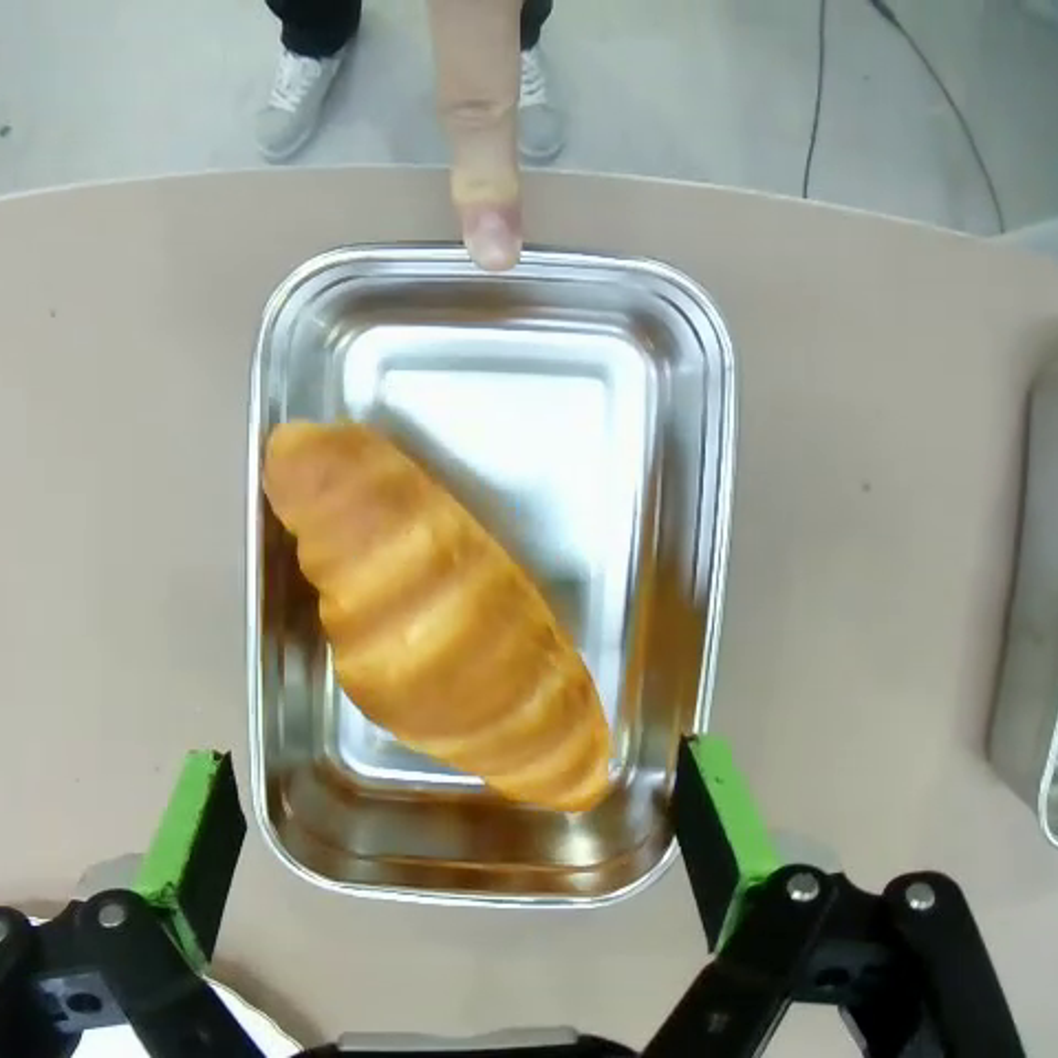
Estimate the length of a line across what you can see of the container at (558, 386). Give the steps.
Physical span ≈ 12.8 cm
Edges: (248, 566), (721, 586)
Span in pixels = √((721 - 248)² + (586 - 566)²) = 473 px
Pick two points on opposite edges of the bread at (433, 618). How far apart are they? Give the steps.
Physical span ≈ 5.6 cm
Edges: (351, 696), (505, 551)
Span in pixels = √((505 - 351)² + (696 - 551)²) = 212 px
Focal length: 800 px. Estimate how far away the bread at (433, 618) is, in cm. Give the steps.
Distance = focal length × physical span / span in pixels = 800 × 5.6 / 212 = 21.1 cm
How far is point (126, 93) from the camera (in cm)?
113.5
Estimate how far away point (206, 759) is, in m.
0.14
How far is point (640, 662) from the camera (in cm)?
25.0
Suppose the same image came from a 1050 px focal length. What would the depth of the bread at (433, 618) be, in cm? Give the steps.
Distance = focal length × physical span / span in pixels = 1050 × 5.6 / 212 = 27.7 cm
